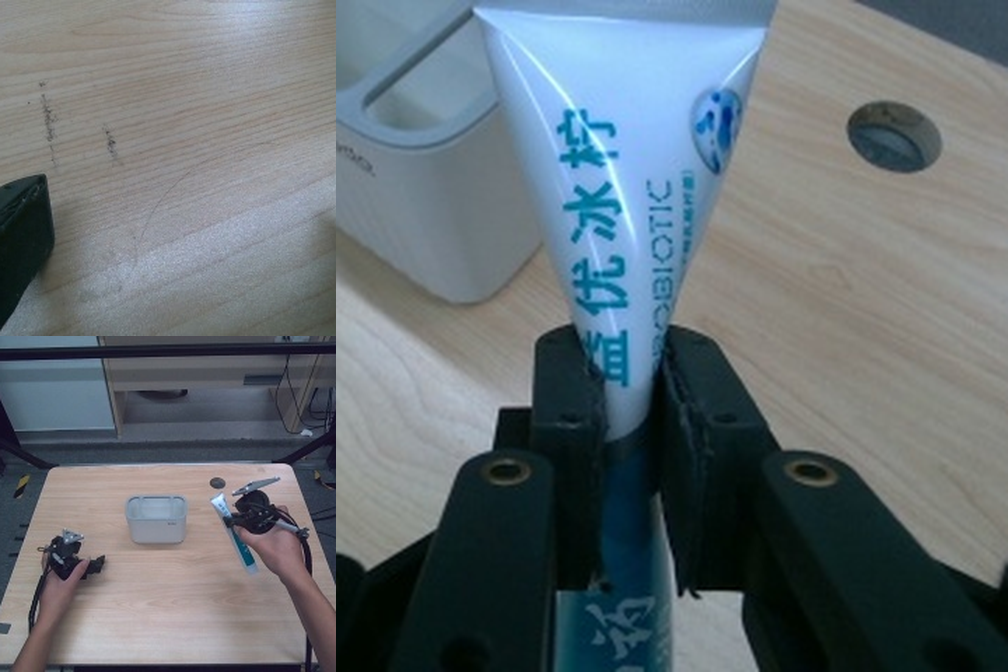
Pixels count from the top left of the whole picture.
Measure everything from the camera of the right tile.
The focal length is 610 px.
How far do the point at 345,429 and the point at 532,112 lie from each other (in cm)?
21.0

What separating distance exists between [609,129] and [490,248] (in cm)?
17.0

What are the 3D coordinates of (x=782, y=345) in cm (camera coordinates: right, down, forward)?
(4.8, 0.4, 28.6)

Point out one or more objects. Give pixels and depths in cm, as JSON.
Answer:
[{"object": "bin", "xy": [381, 154], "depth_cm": 17.3}, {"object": "small round grommet", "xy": [895, 135], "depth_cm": 36.1}, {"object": "tube", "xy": [620, 181], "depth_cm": 8.1}]

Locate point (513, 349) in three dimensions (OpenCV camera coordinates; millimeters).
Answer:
(-71, 6, 264)

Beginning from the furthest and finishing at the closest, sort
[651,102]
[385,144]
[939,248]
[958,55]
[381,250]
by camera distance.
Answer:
[958,55] > [939,248] > [381,250] > [385,144] > [651,102]

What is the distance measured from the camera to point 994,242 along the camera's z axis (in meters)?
0.328

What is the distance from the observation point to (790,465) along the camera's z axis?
0.243 feet

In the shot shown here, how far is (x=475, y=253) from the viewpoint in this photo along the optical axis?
230 mm

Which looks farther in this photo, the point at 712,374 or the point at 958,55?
the point at 958,55

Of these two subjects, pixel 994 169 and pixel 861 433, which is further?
pixel 994 169

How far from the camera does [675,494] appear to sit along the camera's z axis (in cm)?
8.7

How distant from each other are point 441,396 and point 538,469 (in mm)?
200

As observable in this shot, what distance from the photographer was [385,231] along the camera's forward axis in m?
0.230

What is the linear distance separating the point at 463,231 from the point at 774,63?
231 millimetres

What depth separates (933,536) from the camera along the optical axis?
0.260m

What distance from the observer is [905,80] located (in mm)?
369

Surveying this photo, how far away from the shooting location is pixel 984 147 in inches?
13.95
